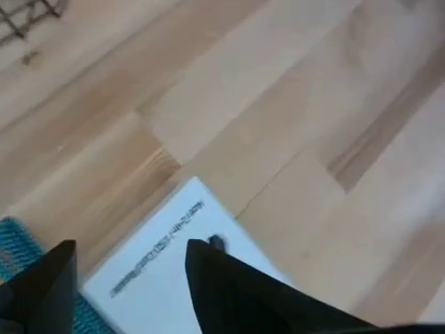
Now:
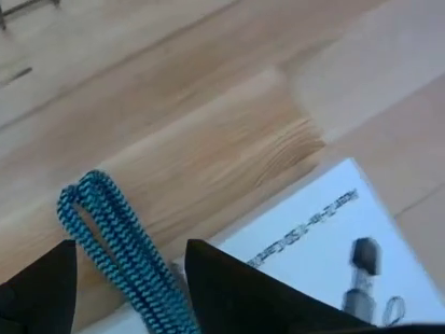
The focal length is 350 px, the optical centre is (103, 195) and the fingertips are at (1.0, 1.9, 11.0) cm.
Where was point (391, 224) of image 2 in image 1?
[234, 223]
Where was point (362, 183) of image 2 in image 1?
[207, 194]
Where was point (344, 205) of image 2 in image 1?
[195, 213]
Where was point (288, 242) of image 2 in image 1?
[158, 250]
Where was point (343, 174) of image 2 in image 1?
[192, 188]
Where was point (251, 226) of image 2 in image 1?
[130, 243]
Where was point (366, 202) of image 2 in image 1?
[213, 208]
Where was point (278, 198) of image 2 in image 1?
[150, 215]
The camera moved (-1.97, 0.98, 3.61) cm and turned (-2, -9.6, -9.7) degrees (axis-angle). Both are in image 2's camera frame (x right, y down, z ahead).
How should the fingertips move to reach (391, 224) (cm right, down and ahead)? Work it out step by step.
Match in image 1: (234, 223)
Lens distortion: small
Corrected for the turn = (234, 223) rotated by (2, 9.6, 9.7) degrees = (299, 241)
Disparity in x = 299 - 391 = -92 px
Pixels from centre = 299 - 103 = 196 px
Depth = (focal length · move right - pixels from centre · move ahead) / disparity = (350 · (-1.97) - 196 · 3.61) / (-92) = (-689.5 - 707.56) / (-92) = -1397.06 / (-92) = 15.2 cm
Right of the camera ≈ 12.7 cm
Down from the camera ≈ 1.3 cm
Offset = (right, down, depth) - fingertips = (12.7, 1.3, 15.2) - (1.0, 1.9, 11.0) = (11.7, -0.6, 4.2) cm
Between the fingers? no
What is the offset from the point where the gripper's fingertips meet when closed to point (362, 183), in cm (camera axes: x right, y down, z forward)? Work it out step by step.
Match in image 1: (207, 194)
Lens distortion: small
Corrected for the turn = (207, 194) rotated by (2, 9.6, 9.7) degrees = (274, 205)
Disparity in x = 274 - 362 = -88 px
Pixels from centre = 274 - 103 = 171 px
Depth = (focal length · move right - pixels from centre · move ahead) / disparity = (350 · (-1.97) - 171 · 3.61) / (-88) = (-689.5 - 617.31) / (-88) = -1306.81 / (-88) = 14.9 cm
Right of the camera ≈ 11.2 cm
Down from the camera ≈ -0.5 cm
Offset = (right, down, depth) - fingertips = (11.2, -0.5, 14.9) - (1.0, 1.9, 11.0) = (10.2, -2.4, 3.9) cm
Between the fingers? no
